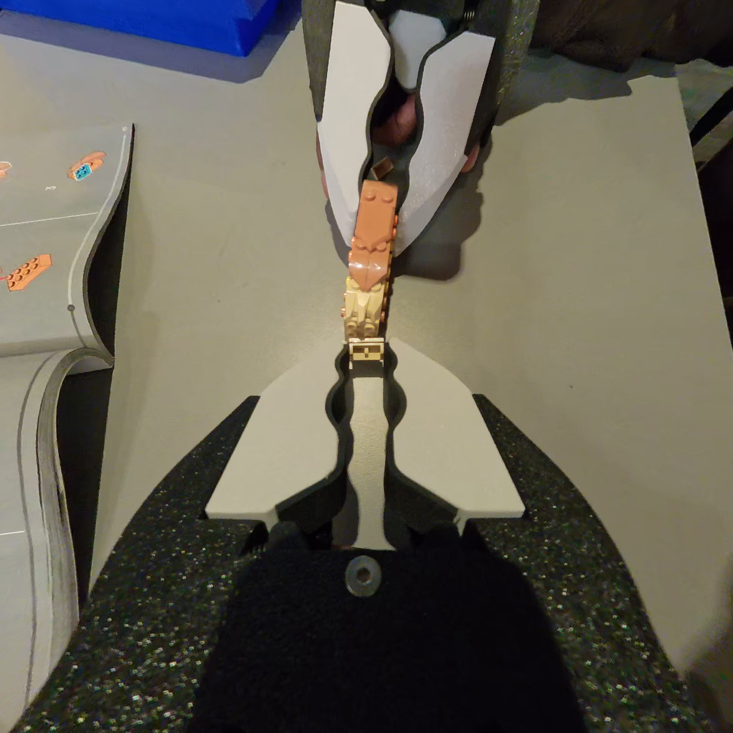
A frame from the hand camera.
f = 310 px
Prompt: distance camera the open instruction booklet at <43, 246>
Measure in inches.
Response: 6.5 in

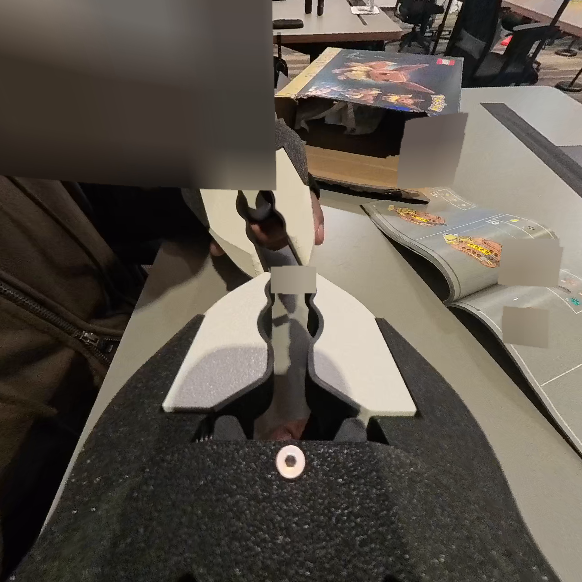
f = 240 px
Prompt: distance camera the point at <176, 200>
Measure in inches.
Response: 11.0 in

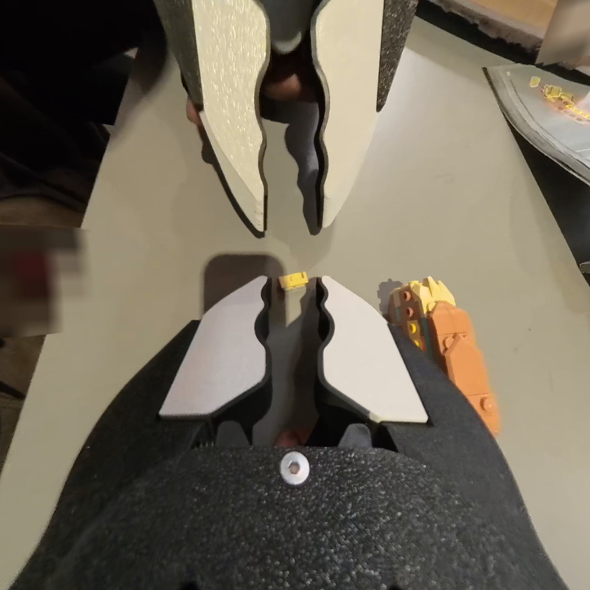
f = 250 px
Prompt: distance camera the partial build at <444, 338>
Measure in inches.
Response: 4.1 in

